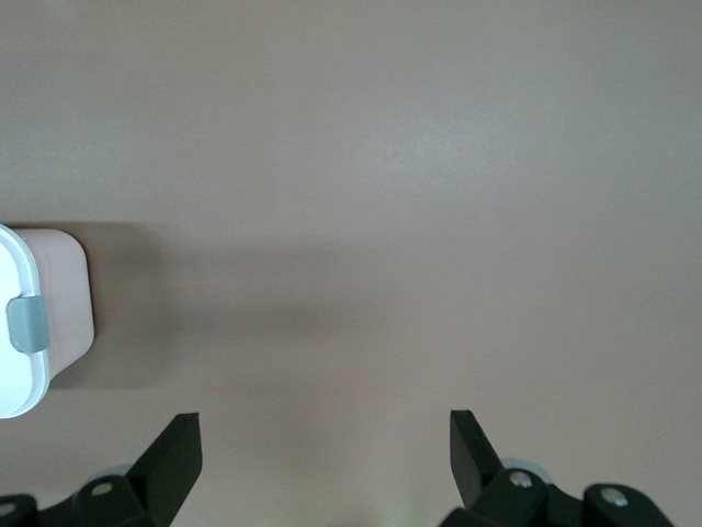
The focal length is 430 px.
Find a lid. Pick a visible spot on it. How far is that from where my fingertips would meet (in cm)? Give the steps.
Where the fingertips would meet: pixel (325, 419), depth ≈ 16.4 cm
Lid: pixel (25, 378), depth ≈ 49.0 cm
Ahead = object depth - fingertip depth = 49.0 - 16.4 = 32.6 cm
Right of the fingertips ≈ -37.2 cm
Down from the fingertips ≈ 7.2 cm
Distance = sqrt(ahead^2 + right^2 + down^2) = sqrt(32.6^2 + (-37.2)^2 + 7.2^2) = 50.0 cm
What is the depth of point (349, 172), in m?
0.587
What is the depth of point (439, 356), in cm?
62.8
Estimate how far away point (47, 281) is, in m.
0.508
